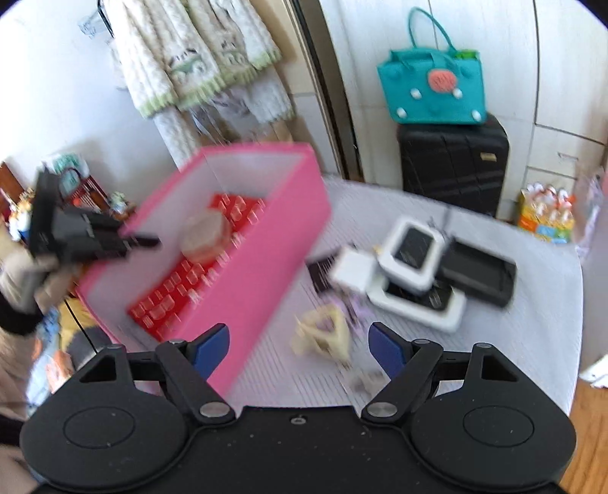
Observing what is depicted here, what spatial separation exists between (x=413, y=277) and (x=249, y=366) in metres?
0.191

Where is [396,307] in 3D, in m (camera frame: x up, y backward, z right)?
(-0.042, -0.263, 0.097)

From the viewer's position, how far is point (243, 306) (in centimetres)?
26.1

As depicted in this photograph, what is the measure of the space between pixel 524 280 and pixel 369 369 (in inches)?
8.03

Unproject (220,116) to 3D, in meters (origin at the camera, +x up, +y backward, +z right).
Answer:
(0.791, -1.326, -0.408)

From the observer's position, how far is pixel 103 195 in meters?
1.026

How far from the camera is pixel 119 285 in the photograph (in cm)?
33.9

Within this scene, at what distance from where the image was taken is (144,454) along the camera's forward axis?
0.039 m

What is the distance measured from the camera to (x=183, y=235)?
40.8cm

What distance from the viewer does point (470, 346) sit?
0.226 metres

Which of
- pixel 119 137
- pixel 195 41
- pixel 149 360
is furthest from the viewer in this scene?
pixel 119 137

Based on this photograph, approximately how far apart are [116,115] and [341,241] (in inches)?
55.67

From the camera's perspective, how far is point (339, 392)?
244 millimetres

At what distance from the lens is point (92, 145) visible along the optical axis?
1037 millimetres

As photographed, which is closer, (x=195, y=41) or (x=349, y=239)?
(x=349, y=239)

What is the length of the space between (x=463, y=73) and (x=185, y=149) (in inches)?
36.74

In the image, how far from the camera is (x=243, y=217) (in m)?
0.413

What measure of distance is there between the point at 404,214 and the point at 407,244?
0.281 feet

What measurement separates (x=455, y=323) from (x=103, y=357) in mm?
268

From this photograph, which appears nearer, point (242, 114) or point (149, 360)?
point (149, 360)

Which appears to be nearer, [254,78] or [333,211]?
[333,211]

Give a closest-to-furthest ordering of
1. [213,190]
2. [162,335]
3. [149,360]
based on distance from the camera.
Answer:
1. [149,360]
2. [162,335]
3. [213,190]

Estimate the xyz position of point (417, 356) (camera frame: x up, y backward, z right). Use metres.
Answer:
(-0.029, -0.080, 0.038)
